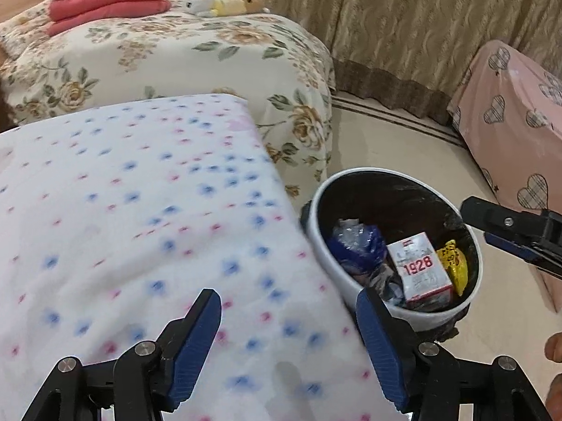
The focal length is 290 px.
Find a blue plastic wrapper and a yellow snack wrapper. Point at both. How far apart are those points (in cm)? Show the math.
Blue plastic wrapper: at (357, 245), depth: about 25.0 cm
Yellow snack wrapper: at (450, 254), depth: about 27.4 cm
Offset across the image: about 11.6 cm
Depth offset = 27.4 - 25.0 = 2.4 cm
Straight-line distance = sqrt(offset across the image^2 + depth offset^2) = sqrt(11.6^2 + 2.4^2) = 11.8 cm
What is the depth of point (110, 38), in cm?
69.6
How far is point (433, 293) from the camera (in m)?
0.23
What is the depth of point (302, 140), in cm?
80.1
